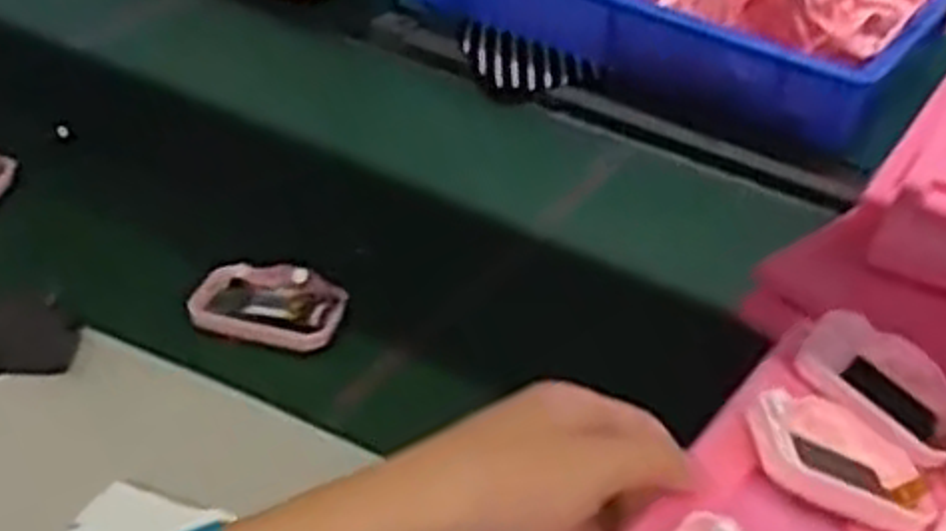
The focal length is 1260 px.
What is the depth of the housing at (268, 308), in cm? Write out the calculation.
Opposite edges: (192, 291), (341, 323)
Real size ≈ 9.0 cm
Size in pixels = √((341 - 192)² + (323 - 291)²) = 152 px
Distance = focal length · real size / size in pixels = 1260 · 9.0 / 152 = 74.6 cm
